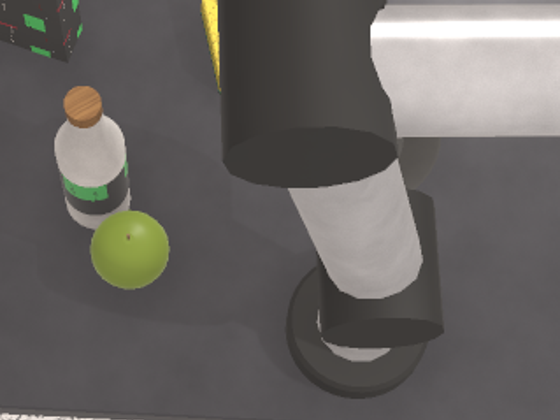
is the surface at 155,139 more distant from the lens than the surface at 272,181
=> Yes
Report the depth value at the bottle at pixel 92,160. Round it.
=> 4 ft
Compute the depth of the surface at 97,232 in camera coordinates. Round it.
=> 5 ft
Please identify which of the surface at 371,167 and the surface at 67,129 is nearest the camera.
=> The surface at 371,167
How far off is the surface at 62,20 from whoever took this picture? Round it.
=> 5 ft
